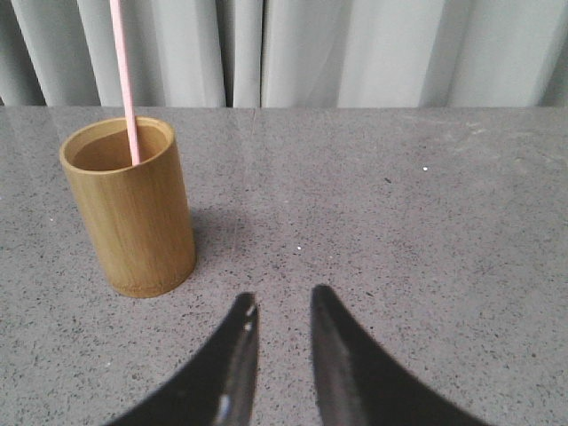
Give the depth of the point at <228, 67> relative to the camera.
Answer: 63.9 centimetres.
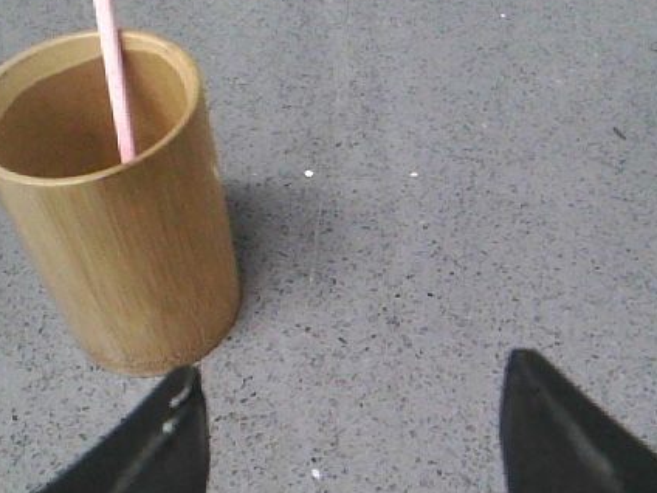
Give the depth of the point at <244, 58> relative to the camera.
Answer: 48.6 centimetres.
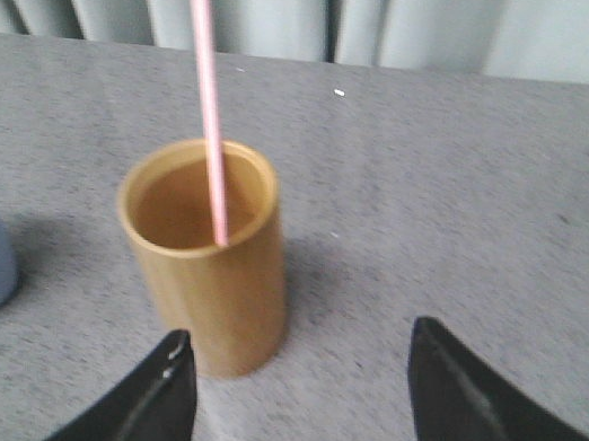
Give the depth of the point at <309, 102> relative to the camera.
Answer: 53.9 centimetres.
